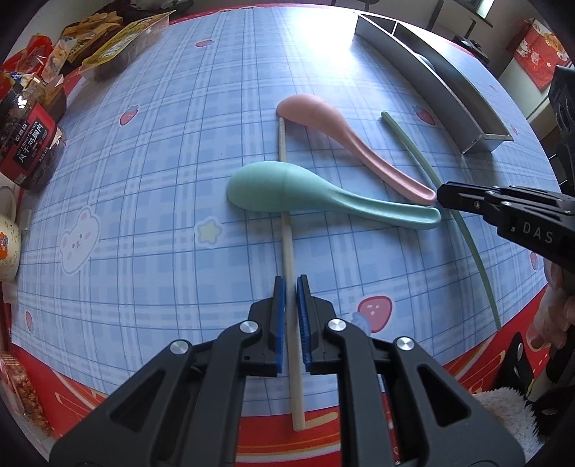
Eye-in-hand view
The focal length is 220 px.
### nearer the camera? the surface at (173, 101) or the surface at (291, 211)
The surface at (291, 211).

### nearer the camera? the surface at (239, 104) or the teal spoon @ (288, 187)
The teal spoon @ (288, 187).

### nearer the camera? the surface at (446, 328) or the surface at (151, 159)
The surface at (446, 328).

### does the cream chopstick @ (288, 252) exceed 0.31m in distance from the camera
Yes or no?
No.

